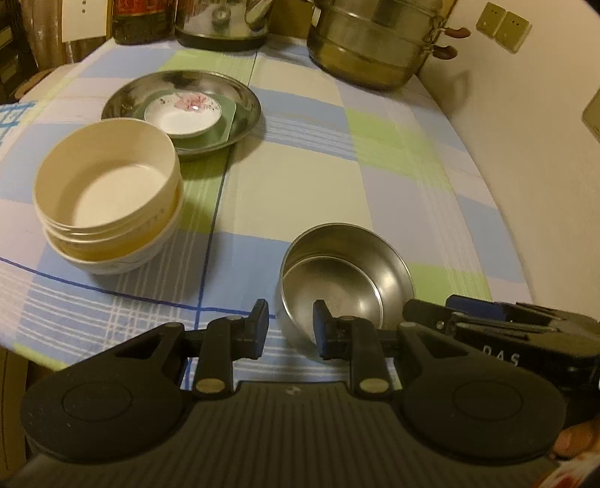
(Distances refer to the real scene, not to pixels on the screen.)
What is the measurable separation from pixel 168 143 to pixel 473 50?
70.4 cm

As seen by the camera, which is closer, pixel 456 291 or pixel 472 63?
pixel 456 291

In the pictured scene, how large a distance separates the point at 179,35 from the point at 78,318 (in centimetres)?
59.5

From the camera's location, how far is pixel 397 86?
1.713 feet

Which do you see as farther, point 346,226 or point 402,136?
point 402,136

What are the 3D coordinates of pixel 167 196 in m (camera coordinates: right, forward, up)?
(-0.085, 0.175, 0.028)

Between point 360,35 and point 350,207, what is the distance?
0.369 meters

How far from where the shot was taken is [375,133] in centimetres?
42.6

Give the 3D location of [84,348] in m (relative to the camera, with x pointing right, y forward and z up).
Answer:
(-0.171, 0.169, -0.091)

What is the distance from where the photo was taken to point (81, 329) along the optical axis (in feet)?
0.580

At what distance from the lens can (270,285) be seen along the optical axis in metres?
0.246

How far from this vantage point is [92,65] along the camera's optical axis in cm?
38.0

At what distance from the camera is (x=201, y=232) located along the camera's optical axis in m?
0.259

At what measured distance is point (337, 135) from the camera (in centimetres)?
39.4

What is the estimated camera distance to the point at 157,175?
0.220 meters

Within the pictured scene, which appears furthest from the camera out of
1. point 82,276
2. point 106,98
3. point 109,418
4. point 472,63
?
point 472,63

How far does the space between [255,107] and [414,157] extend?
0.869ft

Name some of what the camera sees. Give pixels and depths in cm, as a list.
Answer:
- steel plate (124,98): 30.0 cm
- steel steamer pot (375,41): 42.2 cm
- cream bowl (107,176): 21.1 cm
- small floral saucer (184,113): 34.2 cm
- steel bowl (347,270): 24.1 cm
- green dish (225,124): 34.1 cm
